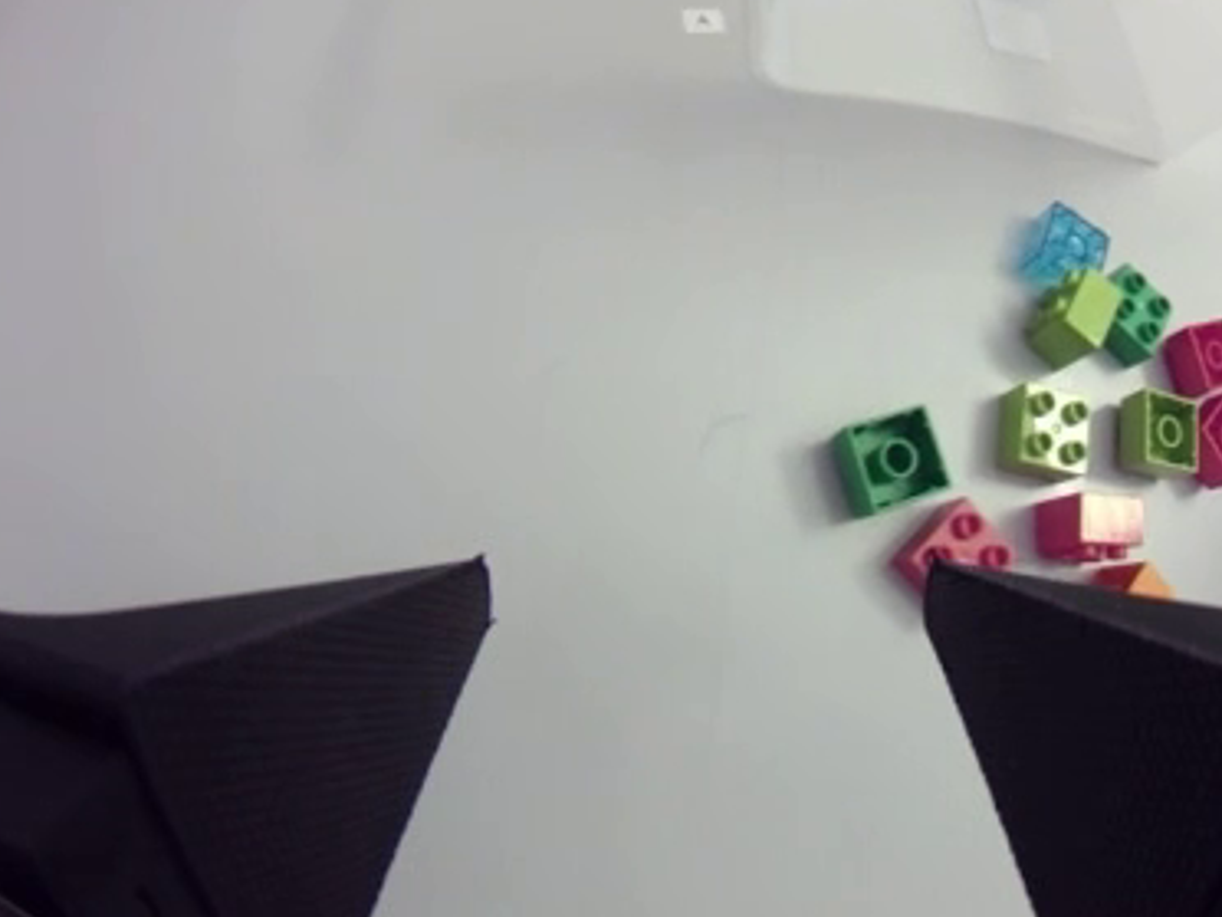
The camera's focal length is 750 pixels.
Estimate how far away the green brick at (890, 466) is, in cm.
27.4
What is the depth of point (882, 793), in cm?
23.7
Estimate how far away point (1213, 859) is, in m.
0.041
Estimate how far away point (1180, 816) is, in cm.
4.7
